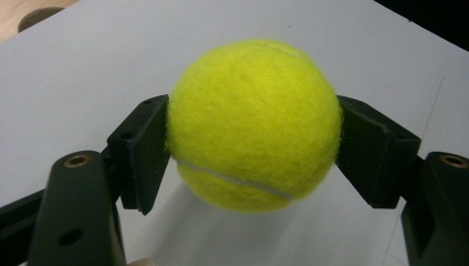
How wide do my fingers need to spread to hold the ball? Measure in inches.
Approximately 2.7 inches.

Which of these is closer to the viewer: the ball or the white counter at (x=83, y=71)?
The ball.

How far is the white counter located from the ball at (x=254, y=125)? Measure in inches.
Approximately 6.1 inches.

